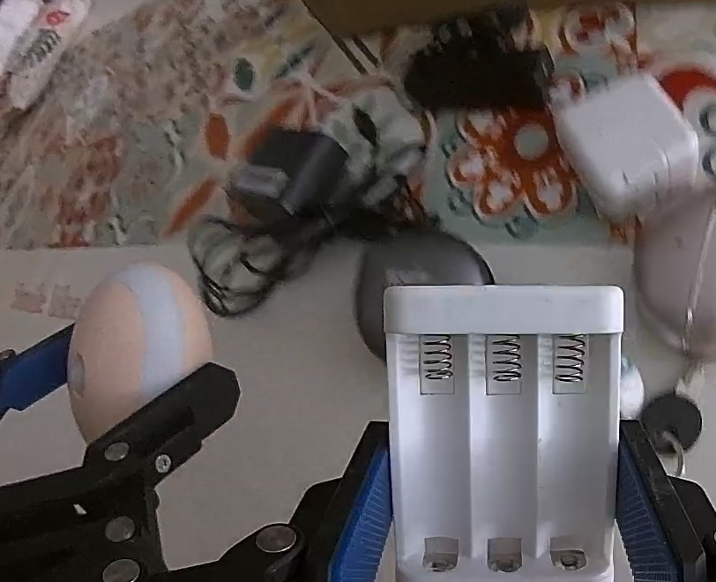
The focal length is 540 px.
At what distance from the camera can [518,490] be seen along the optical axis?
0.10 m

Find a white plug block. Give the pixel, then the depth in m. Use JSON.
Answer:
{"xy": [628, 145], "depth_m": 0.168}

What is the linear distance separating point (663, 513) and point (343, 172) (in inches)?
8.48

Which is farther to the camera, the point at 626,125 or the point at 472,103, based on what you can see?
the point at 472,103

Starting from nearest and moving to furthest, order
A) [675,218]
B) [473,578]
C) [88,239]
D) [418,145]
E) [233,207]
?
[473,578]
[675,218]
[418,145]
[233,207]
[88,239]

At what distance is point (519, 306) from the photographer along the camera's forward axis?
96 mm

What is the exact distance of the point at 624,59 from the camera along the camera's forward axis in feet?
0.69

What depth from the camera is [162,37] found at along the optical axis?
1.495 ft

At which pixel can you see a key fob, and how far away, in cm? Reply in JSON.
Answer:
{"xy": [672, 421], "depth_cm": 15.3}

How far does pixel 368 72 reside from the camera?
0.29 m

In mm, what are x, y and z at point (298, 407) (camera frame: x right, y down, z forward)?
(-28, 51, 238)

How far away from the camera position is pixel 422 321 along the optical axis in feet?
0.33

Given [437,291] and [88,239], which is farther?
[88,239]

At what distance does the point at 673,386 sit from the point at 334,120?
0.21 meters

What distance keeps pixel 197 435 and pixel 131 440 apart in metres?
0.02

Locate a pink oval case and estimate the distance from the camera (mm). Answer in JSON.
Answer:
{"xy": [707, 278], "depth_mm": 142}

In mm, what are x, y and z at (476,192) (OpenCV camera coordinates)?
(50, -42, 227)

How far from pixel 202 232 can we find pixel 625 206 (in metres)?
0.23

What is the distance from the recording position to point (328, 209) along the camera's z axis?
0.760 feet

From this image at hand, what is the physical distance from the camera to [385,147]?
26.1 centimetres

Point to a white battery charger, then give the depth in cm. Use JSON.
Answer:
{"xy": [504, 450], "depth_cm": 10.1}
